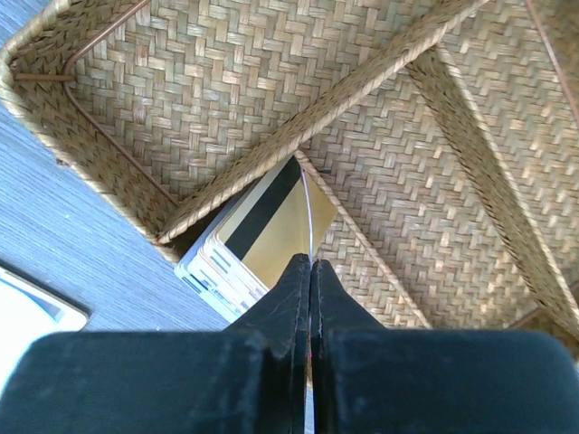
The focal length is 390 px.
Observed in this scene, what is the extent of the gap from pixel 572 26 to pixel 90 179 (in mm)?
281

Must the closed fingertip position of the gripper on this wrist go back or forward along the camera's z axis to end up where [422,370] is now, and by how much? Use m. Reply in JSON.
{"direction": "back", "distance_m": 0.117}

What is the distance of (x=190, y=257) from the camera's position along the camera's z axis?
0.20 m

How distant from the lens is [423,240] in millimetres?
282

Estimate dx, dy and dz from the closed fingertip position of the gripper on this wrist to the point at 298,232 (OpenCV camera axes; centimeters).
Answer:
(-0.3, -0.9, 7.2)

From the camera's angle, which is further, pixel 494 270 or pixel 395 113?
pixel 494 270

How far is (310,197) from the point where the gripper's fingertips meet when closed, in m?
0.09

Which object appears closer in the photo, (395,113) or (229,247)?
(229,247)

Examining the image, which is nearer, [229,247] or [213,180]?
[229,247]

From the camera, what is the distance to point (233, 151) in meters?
0.25

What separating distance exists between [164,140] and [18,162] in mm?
85

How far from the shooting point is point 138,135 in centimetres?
24.0

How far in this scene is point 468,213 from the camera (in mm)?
278

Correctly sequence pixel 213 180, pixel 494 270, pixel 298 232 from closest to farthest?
pixel 298 232 < pixel 213 180 < pixel 494 270

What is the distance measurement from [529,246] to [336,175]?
0.454 feet

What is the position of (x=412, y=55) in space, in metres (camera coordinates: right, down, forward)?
(0.058, -0.076, 0.180)

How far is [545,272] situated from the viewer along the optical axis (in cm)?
25.1

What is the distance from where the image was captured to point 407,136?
25.4 cm

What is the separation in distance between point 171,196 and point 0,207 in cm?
10.2

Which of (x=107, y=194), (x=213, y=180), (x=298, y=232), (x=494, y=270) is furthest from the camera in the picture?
(x=494, y=270)

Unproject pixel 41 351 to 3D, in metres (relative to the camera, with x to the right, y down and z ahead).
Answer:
(-0.021, 0.012, 0.035)

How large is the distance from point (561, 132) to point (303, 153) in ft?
0.61

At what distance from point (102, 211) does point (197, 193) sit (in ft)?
0.21

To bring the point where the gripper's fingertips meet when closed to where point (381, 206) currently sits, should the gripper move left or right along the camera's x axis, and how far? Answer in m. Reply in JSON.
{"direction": "right", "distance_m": 0.056}

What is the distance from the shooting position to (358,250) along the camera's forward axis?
282 millimetres

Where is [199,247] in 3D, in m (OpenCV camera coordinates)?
(-0.044, 0.015, 0.196)

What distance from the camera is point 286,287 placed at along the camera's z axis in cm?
10.7
